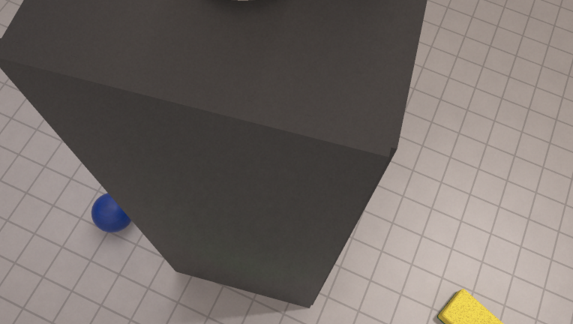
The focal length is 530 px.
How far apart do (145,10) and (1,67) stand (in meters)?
0.089

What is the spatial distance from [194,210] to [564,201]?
742mm

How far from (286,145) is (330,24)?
78mm

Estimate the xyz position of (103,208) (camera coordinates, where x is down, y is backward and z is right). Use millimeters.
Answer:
(75, -845, -292)

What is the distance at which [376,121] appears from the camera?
0.946ft

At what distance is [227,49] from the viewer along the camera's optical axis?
11.96 inches

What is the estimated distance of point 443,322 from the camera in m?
0.847

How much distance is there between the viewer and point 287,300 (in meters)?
0.840

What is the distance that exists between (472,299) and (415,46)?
64.2cm

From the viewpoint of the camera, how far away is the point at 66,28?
12.06 inches

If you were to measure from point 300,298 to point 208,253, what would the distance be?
200mm

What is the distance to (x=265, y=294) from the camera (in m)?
0.845

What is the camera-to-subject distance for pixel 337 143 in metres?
0.282

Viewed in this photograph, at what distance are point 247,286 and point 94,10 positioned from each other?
0.585m

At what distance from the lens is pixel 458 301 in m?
0.836

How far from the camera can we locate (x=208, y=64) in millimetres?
299

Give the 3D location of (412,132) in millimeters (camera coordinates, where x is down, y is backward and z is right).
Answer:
(-56, -986, 236)

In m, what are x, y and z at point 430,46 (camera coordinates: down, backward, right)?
(-0.235, -1.063, 0.293)
